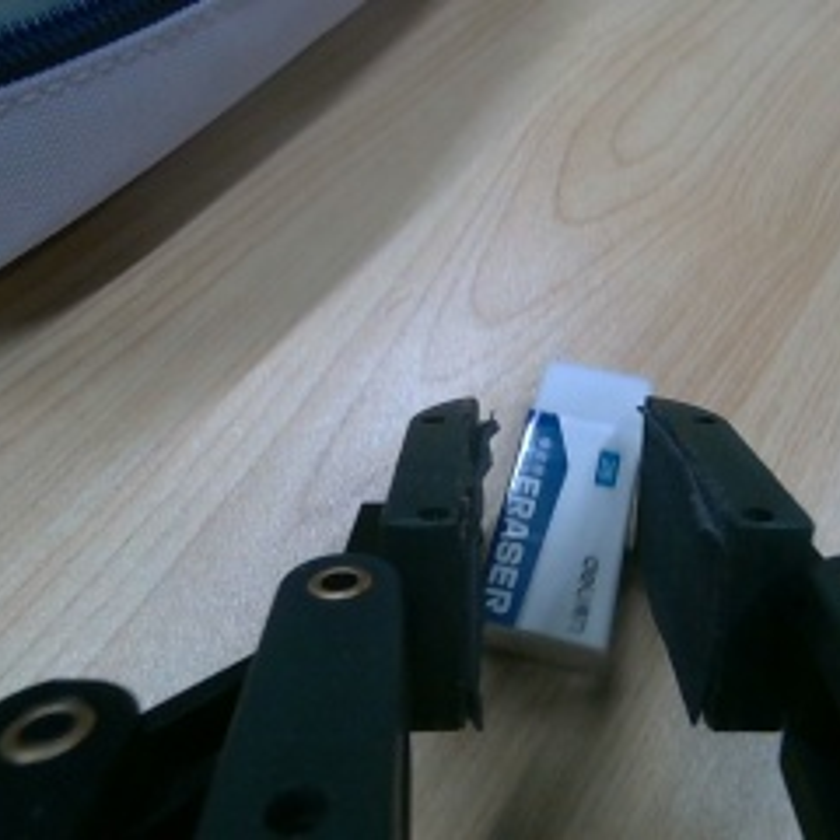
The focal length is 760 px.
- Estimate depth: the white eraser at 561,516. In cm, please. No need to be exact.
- about 9 centimeters
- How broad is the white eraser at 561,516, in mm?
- about 15 millimeters
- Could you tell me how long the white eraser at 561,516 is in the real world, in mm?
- about 39 millimeters
